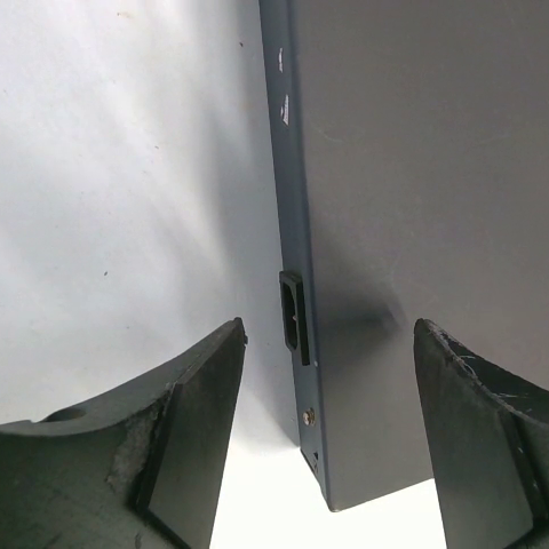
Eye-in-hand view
Does the direction the gripper faces take it within 3 centimetres of the power socket at pixel (293,309)? (Y/N)
=> Y
